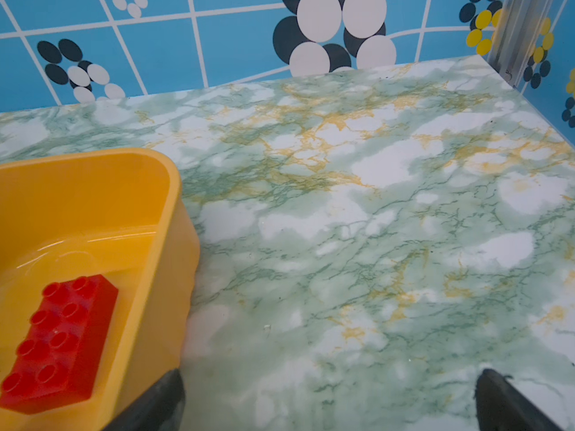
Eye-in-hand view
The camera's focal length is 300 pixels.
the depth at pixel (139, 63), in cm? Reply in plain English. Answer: The z-distance from the camera to pixel (139, 63) is 41.8 cm.
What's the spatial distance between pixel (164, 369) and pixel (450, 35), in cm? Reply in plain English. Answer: As the crow flies, pixel (164, 369) to pixel (450, 35) is 45.6 cm.
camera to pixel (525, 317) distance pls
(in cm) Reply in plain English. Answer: Measured from the camera, pixel (525, 317) is 15.8 cm away.
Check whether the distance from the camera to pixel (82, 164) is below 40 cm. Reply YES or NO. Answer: YES.
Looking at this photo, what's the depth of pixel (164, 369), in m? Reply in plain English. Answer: Pixel (164, 369) is at a depth of 0.152 m.
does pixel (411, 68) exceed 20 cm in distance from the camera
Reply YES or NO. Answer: YES.
